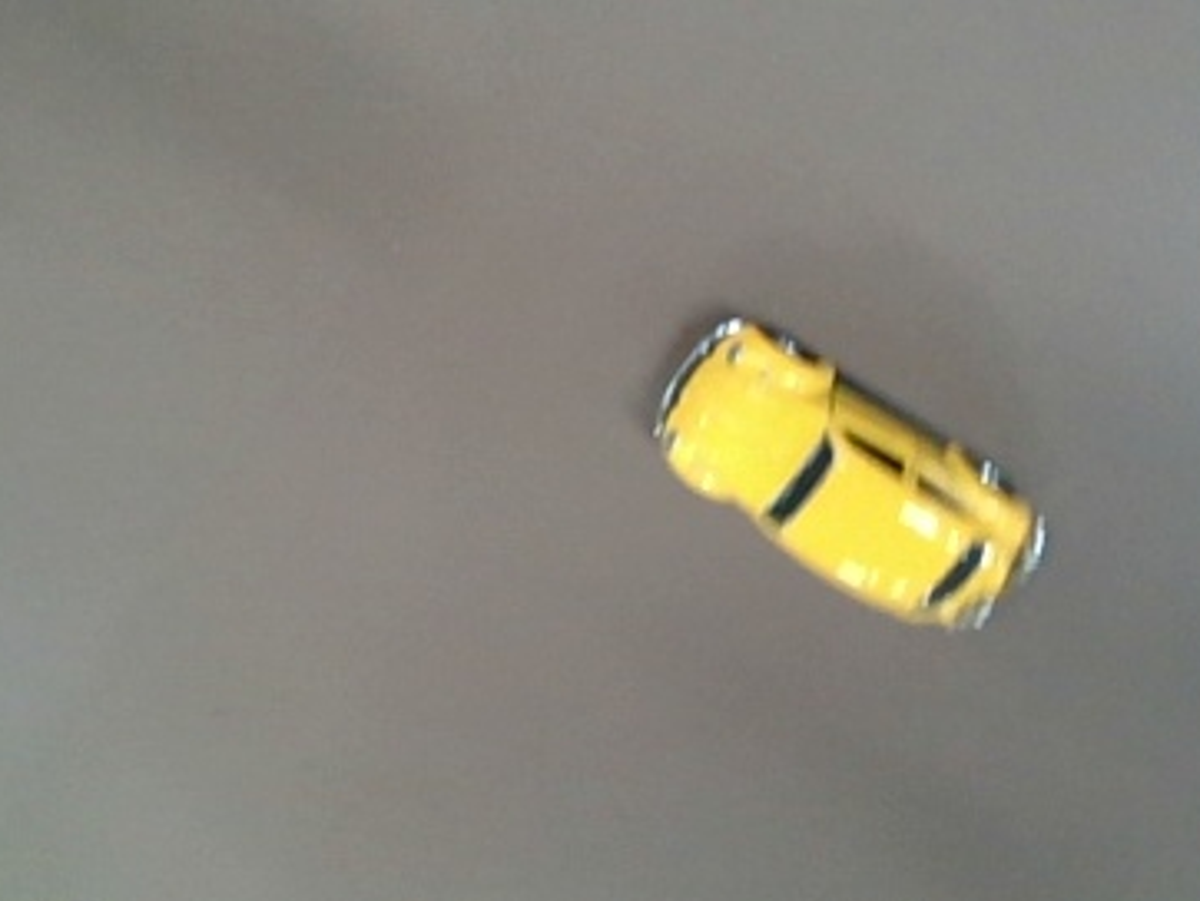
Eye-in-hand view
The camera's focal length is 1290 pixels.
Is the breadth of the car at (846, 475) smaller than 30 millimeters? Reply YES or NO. NO
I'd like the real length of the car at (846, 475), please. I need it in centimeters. It comes to about 11.0 centimeters.
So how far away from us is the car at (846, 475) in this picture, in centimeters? 33.7 centimeters.
